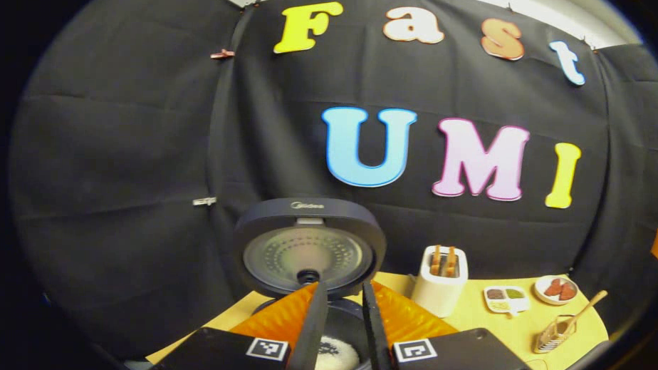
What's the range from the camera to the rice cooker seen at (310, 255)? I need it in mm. 342
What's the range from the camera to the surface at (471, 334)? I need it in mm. 61
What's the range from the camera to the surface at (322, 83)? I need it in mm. 800
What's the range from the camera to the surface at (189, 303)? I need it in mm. 720
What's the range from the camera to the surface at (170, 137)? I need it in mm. 697
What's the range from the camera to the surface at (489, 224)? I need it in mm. 681
